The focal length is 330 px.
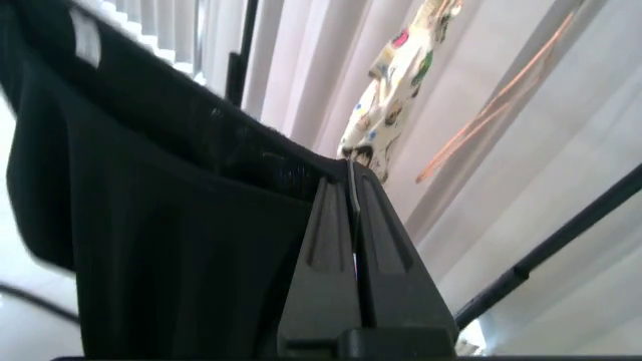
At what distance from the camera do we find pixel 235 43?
1494 mm

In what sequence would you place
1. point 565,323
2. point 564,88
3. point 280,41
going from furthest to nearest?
1. point 280,41
2. point 565,323
3. point 564,88

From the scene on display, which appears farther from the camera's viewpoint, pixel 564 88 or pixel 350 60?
pixel 350 60

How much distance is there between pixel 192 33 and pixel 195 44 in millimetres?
58

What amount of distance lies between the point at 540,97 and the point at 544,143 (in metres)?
0.110

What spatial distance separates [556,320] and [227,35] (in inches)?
65.53

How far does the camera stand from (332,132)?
129.7 cm

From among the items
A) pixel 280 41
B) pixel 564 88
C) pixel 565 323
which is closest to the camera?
pixel 564 88

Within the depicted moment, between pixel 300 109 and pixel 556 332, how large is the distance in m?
1.143

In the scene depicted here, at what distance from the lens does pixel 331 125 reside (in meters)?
1.284

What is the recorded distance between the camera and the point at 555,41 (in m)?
0.687

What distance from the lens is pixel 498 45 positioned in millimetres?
781

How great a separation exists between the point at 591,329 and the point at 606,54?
0.711 m

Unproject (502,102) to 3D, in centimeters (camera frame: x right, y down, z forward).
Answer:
(46.1, -18.9, 81.2)

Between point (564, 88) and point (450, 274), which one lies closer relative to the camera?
point (564, 88)

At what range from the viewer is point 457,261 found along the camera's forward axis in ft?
3.413

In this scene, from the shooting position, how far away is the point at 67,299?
947 mm

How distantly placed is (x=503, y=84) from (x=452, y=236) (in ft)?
1.544

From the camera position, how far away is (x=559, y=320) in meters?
0.914

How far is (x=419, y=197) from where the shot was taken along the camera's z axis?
3.489 ft

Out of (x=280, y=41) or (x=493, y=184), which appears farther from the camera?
(x=280, y=41)

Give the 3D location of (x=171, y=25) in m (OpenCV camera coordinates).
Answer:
(-0.863, -0.892, 1.891)

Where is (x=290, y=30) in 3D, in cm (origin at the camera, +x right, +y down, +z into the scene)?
(-10.8, -56.8, 125.3)
